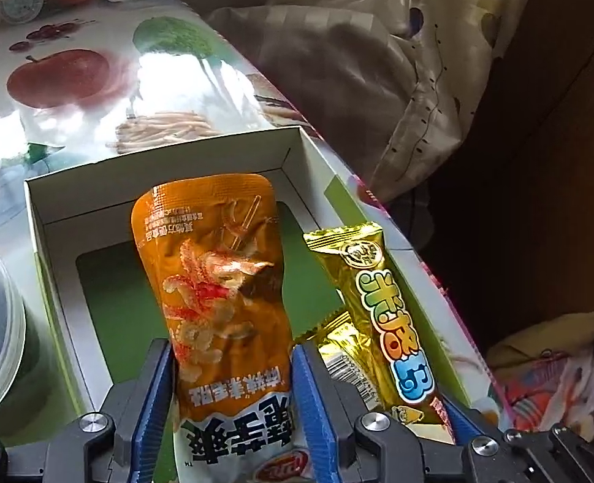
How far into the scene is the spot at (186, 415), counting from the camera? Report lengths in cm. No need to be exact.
10

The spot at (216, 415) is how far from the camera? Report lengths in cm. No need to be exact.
10

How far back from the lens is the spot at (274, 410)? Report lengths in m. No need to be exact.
0.11

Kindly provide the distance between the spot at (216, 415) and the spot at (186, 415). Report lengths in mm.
9

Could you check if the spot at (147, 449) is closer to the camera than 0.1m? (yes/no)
Yes.

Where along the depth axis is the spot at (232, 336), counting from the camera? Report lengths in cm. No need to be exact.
11

